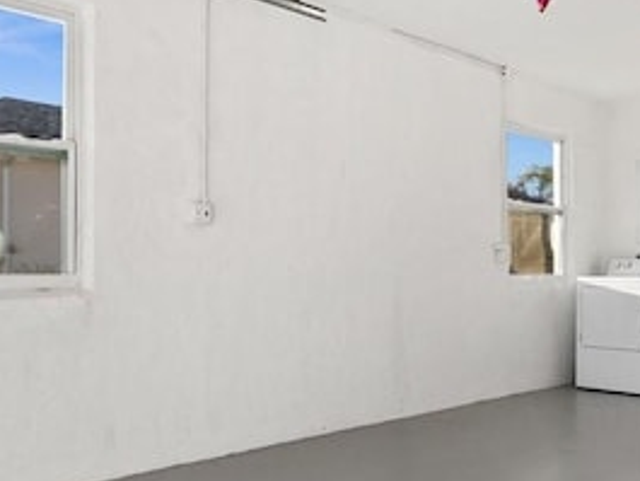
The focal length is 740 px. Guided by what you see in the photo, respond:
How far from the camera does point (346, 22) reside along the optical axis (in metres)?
4.63

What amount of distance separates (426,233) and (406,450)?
161 centimetres

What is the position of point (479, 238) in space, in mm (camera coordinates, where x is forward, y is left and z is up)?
(5350, -1188, 16)

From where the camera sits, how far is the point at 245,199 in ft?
13.5

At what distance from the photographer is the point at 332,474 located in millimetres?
3542

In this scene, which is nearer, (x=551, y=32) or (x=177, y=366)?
(x=177, y=366)

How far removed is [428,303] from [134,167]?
7.18 ft

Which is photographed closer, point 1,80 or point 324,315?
point 1,80

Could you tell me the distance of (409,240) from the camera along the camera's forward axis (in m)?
4.91

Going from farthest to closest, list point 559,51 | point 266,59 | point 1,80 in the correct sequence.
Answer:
point 559,51 > point 266,59 > point 1,80

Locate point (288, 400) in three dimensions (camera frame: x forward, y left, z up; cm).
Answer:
(426, 16, -91)

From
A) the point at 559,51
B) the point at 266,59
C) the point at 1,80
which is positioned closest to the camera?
the point at 1,80

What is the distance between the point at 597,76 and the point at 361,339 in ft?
9.69

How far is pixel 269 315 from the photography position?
419cm

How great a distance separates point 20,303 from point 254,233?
1.22 metres

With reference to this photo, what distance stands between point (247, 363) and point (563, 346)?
10.1 feet

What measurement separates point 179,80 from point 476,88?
2431 millimetres

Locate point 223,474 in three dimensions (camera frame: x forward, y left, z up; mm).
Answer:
(3617, 440, -1122)

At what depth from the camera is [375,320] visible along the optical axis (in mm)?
4692

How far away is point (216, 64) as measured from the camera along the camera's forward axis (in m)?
4.03

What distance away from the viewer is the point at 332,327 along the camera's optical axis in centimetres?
447

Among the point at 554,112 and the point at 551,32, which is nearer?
the point at 551,32

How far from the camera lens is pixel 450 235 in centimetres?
516
